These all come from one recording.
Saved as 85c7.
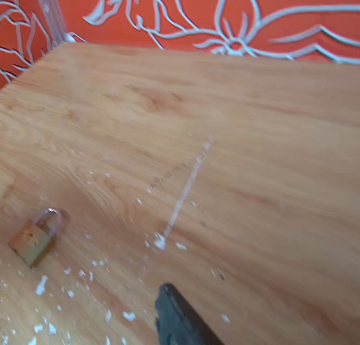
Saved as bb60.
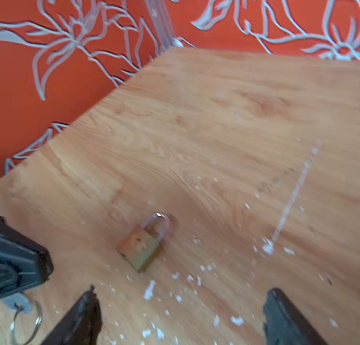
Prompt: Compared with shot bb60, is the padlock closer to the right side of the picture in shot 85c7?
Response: No

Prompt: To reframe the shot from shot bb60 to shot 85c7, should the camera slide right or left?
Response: Right

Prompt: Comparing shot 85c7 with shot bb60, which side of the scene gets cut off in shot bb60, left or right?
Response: Right

